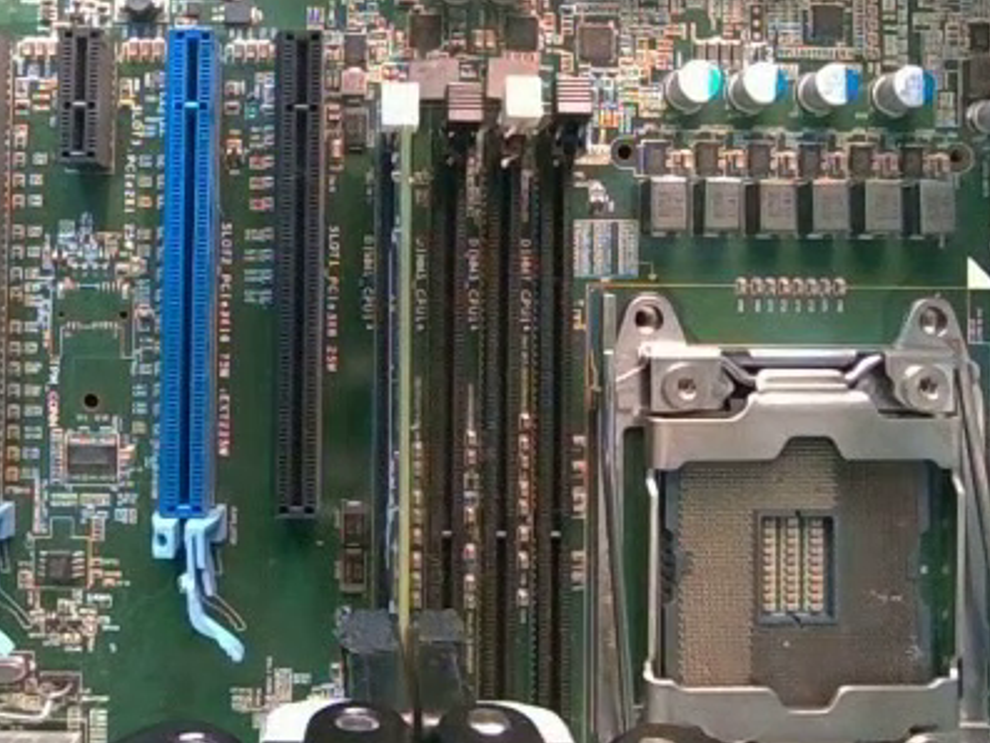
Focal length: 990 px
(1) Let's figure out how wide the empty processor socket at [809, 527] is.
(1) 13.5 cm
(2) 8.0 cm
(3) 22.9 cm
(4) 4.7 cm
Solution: (4)
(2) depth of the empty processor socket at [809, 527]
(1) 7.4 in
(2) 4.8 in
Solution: (1)
